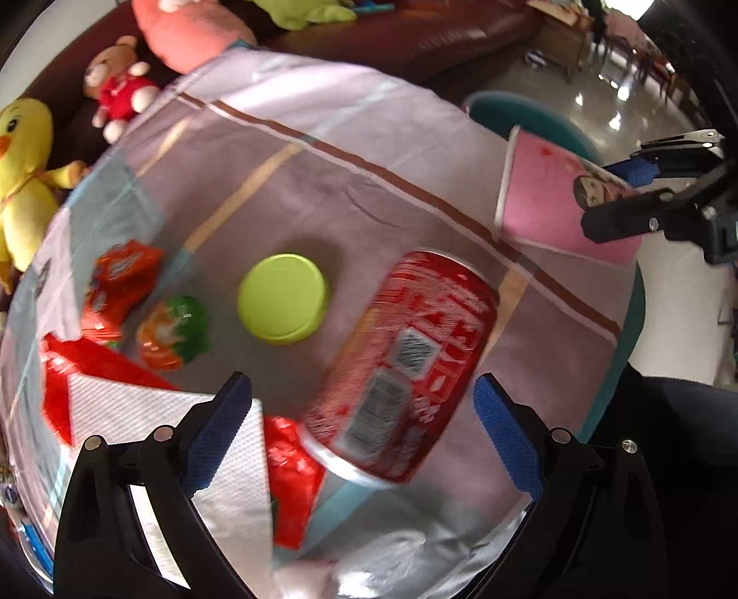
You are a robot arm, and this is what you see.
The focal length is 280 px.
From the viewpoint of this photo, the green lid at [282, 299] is 161 mm away.
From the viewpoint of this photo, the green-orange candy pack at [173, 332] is 152 mm away.
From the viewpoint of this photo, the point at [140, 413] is 111 mm away.
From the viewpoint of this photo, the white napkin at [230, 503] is 111 mm away.
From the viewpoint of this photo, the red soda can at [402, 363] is 104 mm away.
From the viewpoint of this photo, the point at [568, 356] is 136 mm away.
